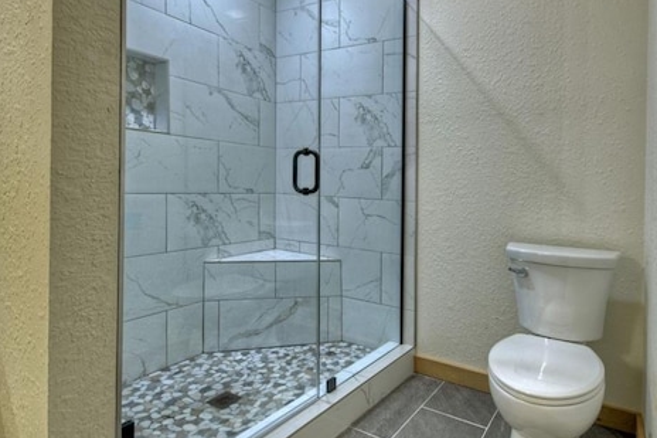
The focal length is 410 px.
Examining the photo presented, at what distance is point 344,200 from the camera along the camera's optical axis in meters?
2.52

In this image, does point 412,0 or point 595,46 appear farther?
point 412,0

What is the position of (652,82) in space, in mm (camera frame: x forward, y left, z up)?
(1359, -1193, 501)

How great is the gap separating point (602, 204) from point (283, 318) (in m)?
1.83

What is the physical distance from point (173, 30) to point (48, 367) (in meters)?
1.92

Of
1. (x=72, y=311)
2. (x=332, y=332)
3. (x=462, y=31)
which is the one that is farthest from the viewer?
(x=332, y=332)

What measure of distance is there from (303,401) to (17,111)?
1.38 meters

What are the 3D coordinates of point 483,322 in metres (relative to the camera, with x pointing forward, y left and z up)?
(2.03, -0.79, -0.52)

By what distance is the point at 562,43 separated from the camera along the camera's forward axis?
1726 millimetres

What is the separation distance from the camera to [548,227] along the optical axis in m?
1.81

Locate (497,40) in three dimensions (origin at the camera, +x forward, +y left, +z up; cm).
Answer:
(190, -84, 88)

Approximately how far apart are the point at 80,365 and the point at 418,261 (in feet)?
5.32

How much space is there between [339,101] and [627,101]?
151 centimetres

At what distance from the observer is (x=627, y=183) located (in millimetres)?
1611

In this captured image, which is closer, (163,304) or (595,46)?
(595,46)

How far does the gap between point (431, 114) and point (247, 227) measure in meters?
1.39

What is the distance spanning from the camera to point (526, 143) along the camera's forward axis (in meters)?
1.85

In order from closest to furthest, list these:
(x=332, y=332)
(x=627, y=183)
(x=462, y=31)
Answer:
(x=627, y=183) → (x=462, y=31) → (x=332, y=332)

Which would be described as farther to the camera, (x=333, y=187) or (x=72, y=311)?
(x=333, y=187)

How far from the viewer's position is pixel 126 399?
1452mm

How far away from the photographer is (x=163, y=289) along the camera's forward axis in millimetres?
2302

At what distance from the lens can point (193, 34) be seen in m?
2.42

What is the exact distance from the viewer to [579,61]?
1.69 metres
